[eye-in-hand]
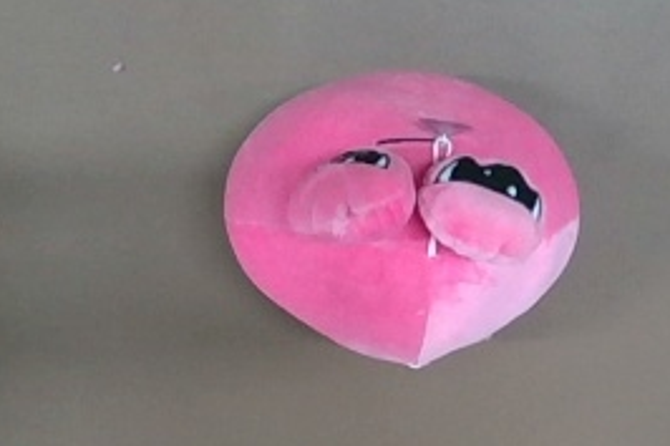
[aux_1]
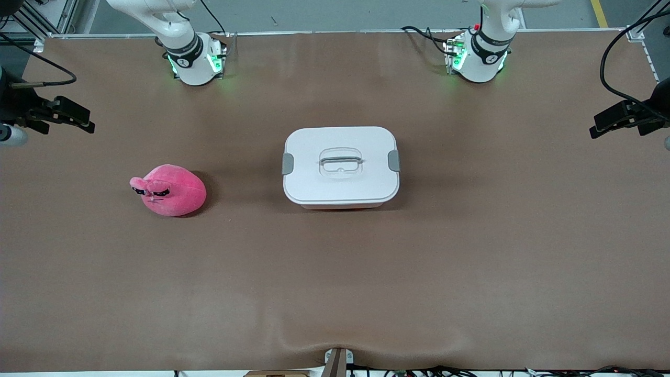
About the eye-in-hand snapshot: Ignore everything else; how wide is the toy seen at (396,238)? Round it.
0.17 metres
